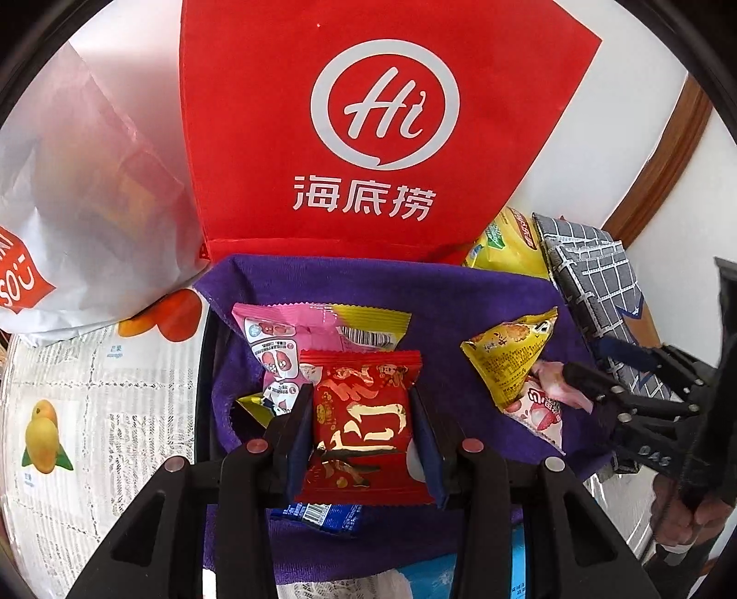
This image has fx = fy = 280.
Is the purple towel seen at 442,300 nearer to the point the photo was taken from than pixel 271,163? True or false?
False
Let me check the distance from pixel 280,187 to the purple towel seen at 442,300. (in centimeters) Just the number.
16
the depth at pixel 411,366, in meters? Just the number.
0.12
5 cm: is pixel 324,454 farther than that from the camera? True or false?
True
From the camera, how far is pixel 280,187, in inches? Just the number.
6
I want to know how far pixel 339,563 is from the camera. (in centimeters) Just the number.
10
